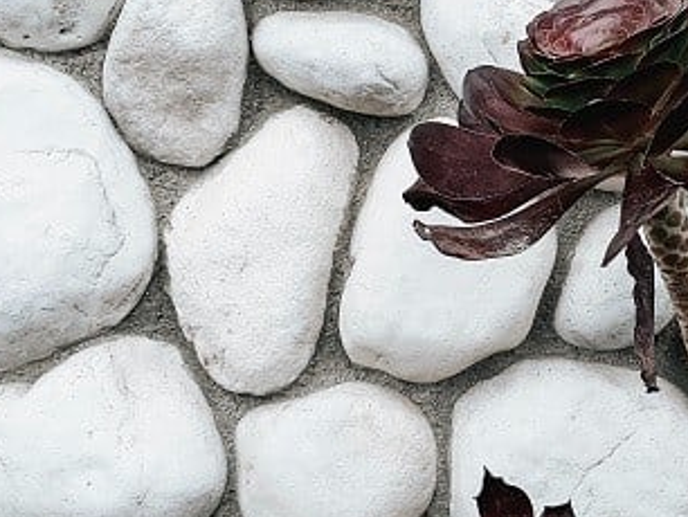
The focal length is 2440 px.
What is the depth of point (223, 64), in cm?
94.7
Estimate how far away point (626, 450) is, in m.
0.965
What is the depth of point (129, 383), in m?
0.959
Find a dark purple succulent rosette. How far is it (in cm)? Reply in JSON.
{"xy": [662, 124], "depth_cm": 73.1}
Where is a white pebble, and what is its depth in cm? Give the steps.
Location: (261, 250)
Opposite edges: (223, 387), (302, 109)
Size in pixels = sqrt((302 - 223)^2 + (387 - 109)^2) = 289 px
Real size: about 11.3 cm
Depth = focal length * real size / size in pixels = 2440 * 11.3 / 289 = 95.4 cm
